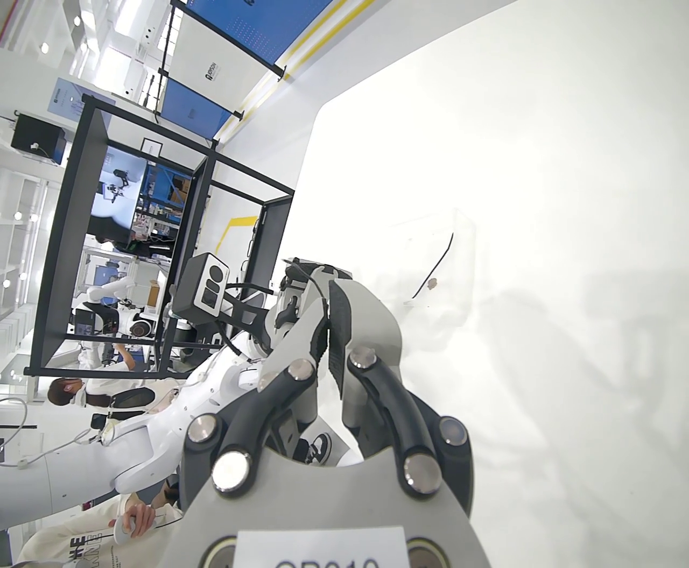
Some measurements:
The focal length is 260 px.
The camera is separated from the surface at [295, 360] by 8.8 centimetres.
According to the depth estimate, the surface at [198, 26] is 234.6 centimetres from the camera.
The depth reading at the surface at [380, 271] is 36.9 centimetres.
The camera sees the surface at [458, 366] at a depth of 26.1 centimetres.
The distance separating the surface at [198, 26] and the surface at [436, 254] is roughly 354.2 centimetres.
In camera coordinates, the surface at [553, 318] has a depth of 20.7 centimetres.
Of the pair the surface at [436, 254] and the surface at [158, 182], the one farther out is the surface at [158, 182].
